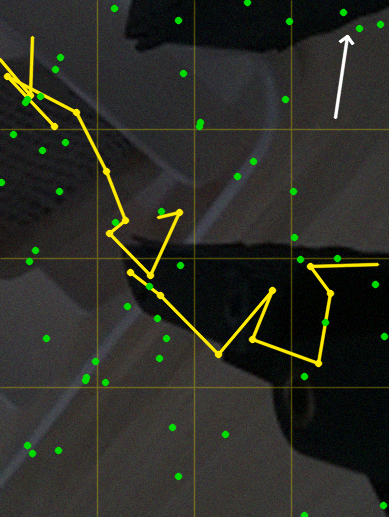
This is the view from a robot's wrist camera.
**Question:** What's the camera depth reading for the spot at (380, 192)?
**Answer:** That's 225 mm.

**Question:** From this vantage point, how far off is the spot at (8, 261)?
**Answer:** 131 mm or so.

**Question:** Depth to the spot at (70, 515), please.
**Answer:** Around 335 mm.

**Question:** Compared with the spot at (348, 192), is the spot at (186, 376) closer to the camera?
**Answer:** no

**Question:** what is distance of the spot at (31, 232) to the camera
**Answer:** Estimated at 142 mm.

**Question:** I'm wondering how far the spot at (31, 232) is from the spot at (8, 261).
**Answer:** approx 13 mm

